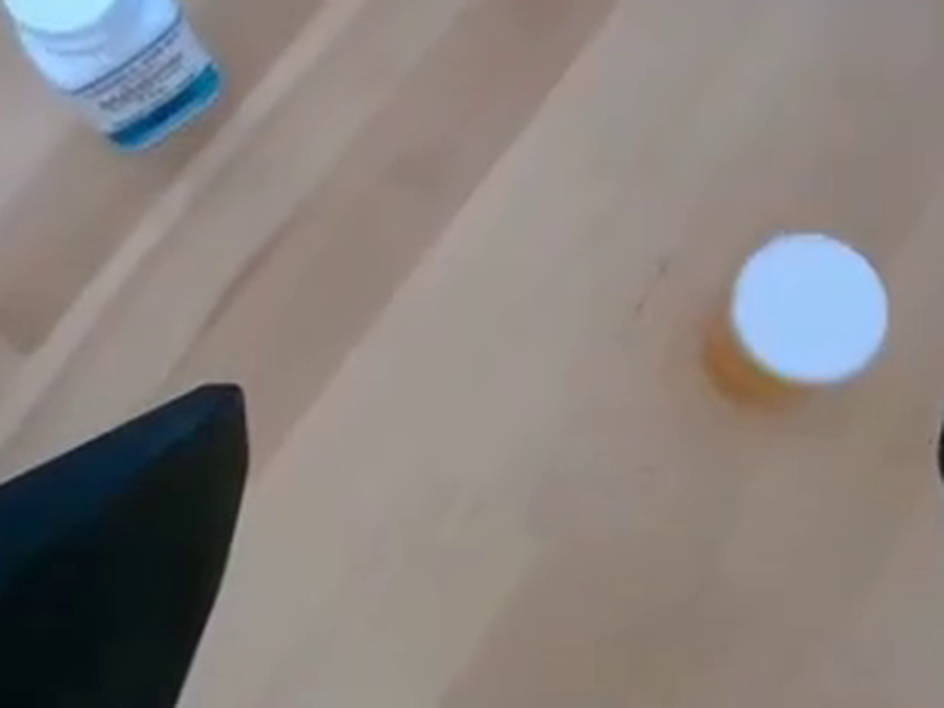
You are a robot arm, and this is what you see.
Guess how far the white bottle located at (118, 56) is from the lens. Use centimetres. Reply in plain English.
The estimated depth of the white bottle located at (118, 56) from the camera is 32 centimetres.
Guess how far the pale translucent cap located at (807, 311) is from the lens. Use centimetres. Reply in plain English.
The estimated depth of the pale translucent cap located at (807, 311) from the camera is 29 centimetres.
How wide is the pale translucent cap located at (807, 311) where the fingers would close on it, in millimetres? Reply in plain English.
The breadth of the pale translucent cap located at (807, 311) is about 44 millimetres.
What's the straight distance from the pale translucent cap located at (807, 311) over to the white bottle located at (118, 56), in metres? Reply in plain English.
The pale translucent cap located at (807, 311) and the white bottle located at (118, 56) sit about 0.23 metres from each other.
